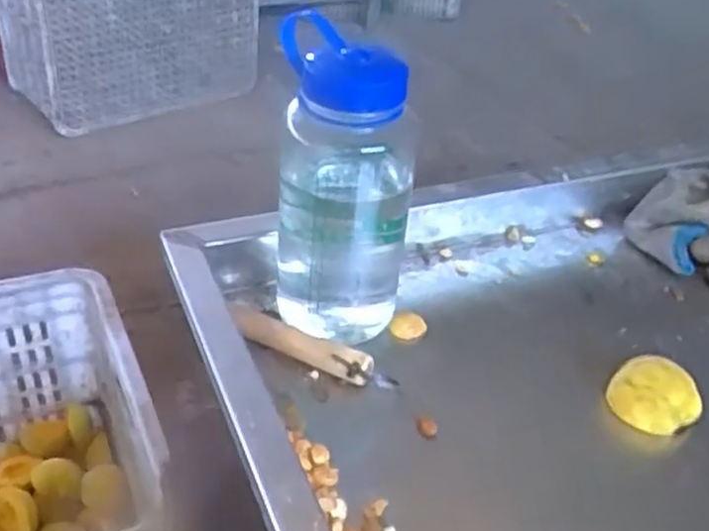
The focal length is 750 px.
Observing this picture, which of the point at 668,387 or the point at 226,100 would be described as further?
the point at 226,100

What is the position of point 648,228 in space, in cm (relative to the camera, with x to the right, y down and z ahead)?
(26.6, -3.4, 70.1)

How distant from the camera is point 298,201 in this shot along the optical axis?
0.541 meters

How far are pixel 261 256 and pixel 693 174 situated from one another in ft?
1.380

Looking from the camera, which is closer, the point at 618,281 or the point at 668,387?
the point at 668,387

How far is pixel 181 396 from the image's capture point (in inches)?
40.12

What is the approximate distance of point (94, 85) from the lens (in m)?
1.564

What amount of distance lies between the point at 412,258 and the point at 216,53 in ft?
3.960

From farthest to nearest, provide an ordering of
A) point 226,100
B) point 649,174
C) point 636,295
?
1. point 226,100
2. point 649,174
3. point 636,295

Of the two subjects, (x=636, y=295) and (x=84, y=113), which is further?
(x=84, y=113)

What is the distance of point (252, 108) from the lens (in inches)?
72.17

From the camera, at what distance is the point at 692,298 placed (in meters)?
0.651

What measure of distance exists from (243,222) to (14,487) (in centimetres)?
45.0

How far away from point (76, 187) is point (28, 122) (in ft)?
1.010

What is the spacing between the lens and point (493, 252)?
684 mm

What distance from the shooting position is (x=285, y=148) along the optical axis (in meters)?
0.529

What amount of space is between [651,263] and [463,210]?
0.587 ft

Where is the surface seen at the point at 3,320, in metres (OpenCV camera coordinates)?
(-0.377, 0.059, 0.780)

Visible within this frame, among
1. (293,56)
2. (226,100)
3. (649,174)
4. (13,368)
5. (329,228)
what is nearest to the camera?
(293,56)

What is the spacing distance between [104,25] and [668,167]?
1.186 metres

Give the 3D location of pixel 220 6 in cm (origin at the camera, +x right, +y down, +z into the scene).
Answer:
(-29.3, -56.7, 161.2)

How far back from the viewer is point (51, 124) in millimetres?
1564

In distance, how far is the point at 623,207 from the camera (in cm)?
73.4
